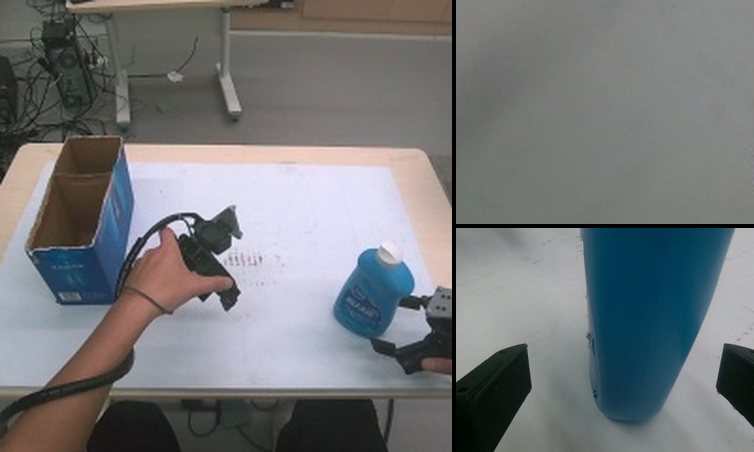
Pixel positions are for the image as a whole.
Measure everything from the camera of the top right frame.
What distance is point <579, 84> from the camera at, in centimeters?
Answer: 20.1 centimeters
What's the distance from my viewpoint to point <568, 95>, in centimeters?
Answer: 20.1 centimeters
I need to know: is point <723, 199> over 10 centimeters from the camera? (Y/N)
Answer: Y
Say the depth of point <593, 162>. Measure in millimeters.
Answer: 212 millimeters
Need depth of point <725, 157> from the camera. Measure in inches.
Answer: 9.2 inches
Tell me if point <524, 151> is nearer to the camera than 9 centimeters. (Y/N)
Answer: N
